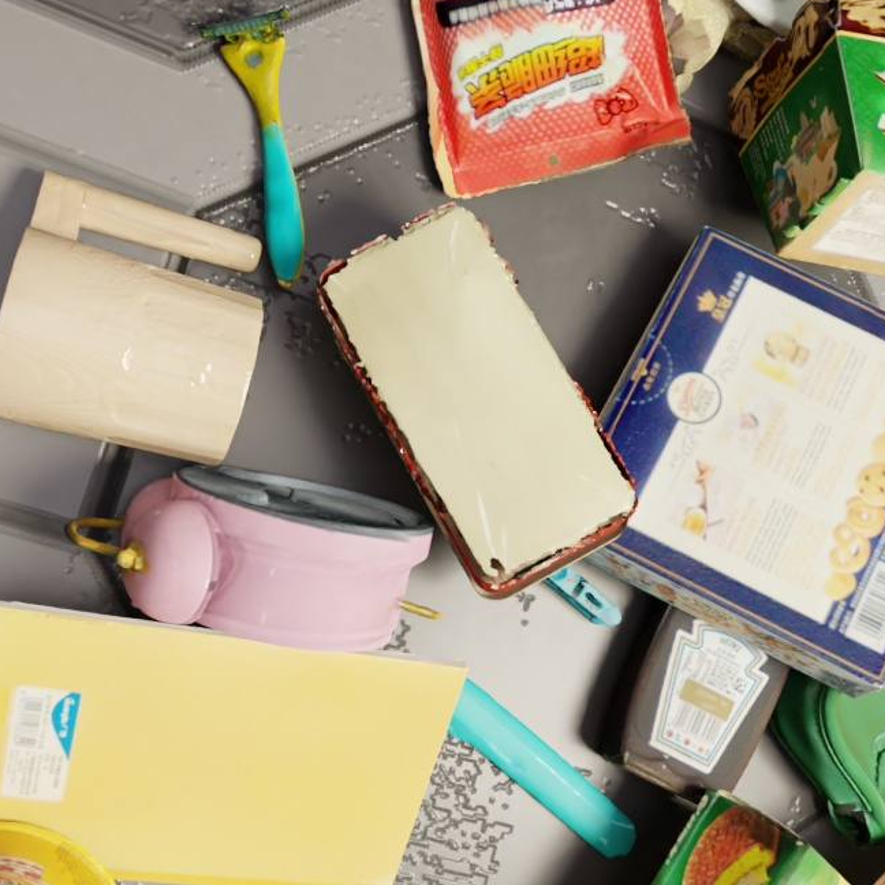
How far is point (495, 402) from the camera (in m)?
0.54
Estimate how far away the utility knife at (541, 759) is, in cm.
64.7
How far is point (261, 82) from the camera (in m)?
0.58
